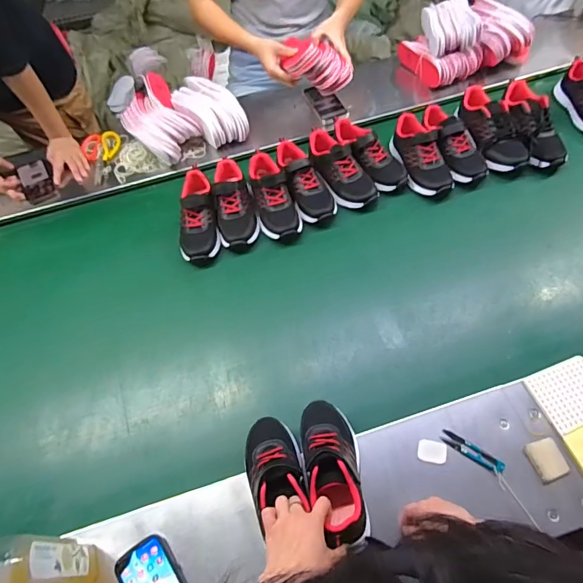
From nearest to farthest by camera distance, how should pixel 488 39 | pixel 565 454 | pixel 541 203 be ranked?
pixel 565 454 → pixel 541 203 → pixel 488 39

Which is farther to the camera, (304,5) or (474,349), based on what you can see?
(304,5)

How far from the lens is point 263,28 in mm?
1153

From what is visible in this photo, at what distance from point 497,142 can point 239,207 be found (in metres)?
0.623

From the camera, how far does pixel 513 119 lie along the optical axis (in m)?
0.983

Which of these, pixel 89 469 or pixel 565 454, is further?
pixel 89 469

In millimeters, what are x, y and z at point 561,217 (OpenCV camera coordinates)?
(599, -162, 907)

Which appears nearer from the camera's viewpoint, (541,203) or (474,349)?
(474,349)

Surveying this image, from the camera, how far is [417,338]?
80.6 centimetres

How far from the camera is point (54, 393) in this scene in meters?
0.891

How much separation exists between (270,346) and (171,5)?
1.896m

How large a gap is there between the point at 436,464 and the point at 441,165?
66.2 centimetres

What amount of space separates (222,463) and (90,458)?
24.3 centimetres

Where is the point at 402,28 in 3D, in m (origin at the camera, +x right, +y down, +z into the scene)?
(0.590, -1.376, 2.283)

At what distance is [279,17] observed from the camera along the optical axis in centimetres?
112.6

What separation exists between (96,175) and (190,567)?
929 mm

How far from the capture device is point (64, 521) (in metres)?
0.697

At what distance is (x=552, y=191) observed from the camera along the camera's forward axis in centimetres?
95.1

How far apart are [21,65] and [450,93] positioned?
1.037 meters

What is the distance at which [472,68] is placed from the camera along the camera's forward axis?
1.129 meters

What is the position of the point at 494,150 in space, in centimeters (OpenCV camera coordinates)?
(48.3, -33.0, 99.0)

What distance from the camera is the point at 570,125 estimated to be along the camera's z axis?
3.447 feet

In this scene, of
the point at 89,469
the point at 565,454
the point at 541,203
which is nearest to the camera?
the point at 565,454
